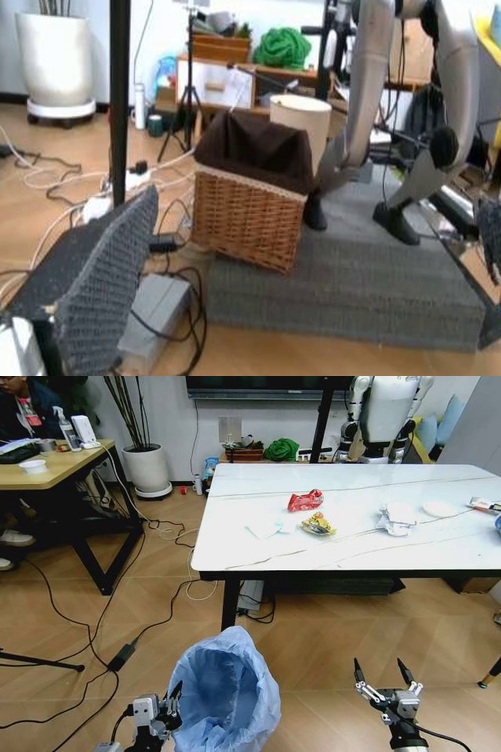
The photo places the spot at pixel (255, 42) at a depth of 252 cm.
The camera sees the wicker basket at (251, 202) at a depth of 97 cm.
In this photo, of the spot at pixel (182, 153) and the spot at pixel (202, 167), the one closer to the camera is the spot at pixel (202, 167).
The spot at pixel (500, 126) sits 189 cm from the camera.
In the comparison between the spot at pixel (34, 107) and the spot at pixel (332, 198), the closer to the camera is the spot at pixel (332, 198).
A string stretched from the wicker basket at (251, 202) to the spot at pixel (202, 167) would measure 15 cm.
